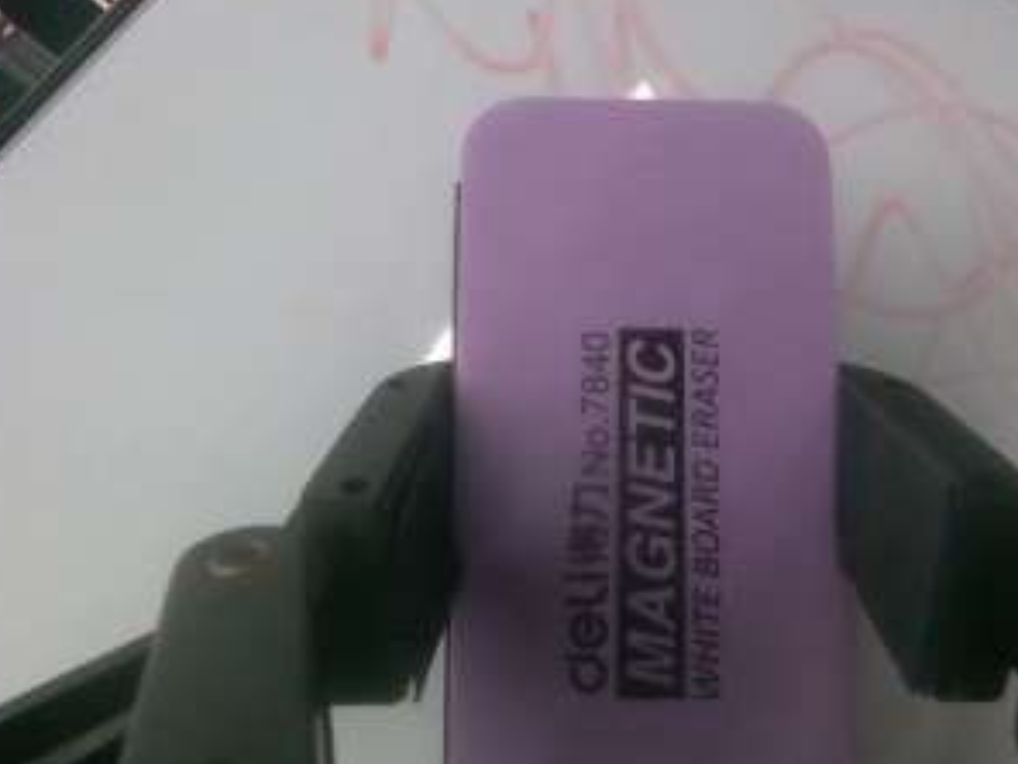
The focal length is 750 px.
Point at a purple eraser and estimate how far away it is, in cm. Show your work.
Pixel: (651, 665)
Edge pixels: (459, 442), (830, 442)
Size in pixels = 830 - 459 = 371 px
Physical size ≈ 4.6 cm
Distance = focal length · physical size / size in pixels = 750 · 4.6 / 371 = 9.3 cm
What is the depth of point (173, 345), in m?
0.128
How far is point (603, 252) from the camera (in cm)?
9.3
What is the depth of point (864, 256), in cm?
12.6
